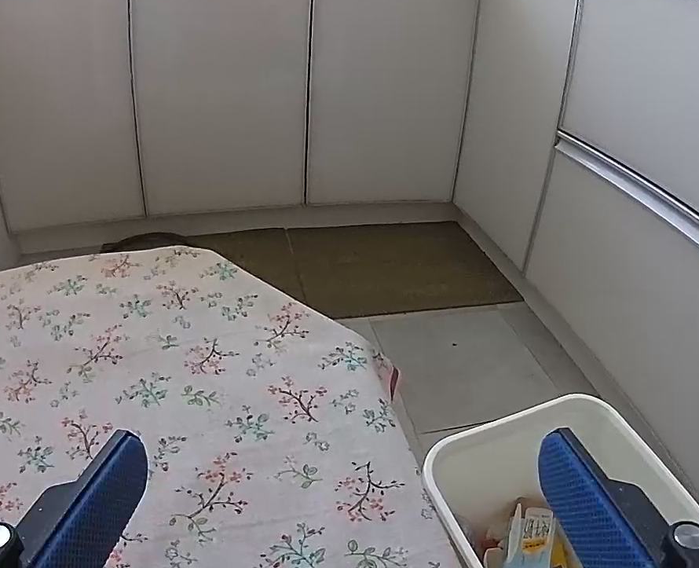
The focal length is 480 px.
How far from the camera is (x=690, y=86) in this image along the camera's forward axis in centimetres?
49.4

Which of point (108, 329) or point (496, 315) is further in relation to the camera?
point (496, 315)

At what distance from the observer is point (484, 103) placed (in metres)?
1.06

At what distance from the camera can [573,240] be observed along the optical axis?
2.646 feet

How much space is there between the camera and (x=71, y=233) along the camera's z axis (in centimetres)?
111.0

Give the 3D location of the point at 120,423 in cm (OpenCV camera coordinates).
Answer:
(-20.5, 12.3, 38.6)

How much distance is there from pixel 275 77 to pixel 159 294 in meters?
0.67

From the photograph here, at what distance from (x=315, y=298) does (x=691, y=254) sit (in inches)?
28.51

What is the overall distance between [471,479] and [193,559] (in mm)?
272

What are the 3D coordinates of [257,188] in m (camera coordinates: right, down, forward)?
(-0.225, -0.233, 1.157)

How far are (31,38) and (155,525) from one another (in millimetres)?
1051

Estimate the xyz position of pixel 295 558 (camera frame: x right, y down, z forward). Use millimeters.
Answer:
(-37, 190, 297)

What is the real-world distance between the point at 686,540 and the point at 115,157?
1.19 meters

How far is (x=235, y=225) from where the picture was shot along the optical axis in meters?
1.22

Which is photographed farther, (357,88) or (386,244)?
(386,244)

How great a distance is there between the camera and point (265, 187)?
116.2 cm

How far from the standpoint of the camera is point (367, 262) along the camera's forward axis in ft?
3.80

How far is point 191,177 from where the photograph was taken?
110.0 cm

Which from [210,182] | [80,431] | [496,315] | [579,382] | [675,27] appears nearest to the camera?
[80,431]

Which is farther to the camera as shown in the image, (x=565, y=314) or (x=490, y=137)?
(x=490, y=137)

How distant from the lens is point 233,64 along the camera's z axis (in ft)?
3.20

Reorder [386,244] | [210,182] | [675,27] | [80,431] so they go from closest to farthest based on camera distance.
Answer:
[80,431], [675,27], [210,182], [386,244]

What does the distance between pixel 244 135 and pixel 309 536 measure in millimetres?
948
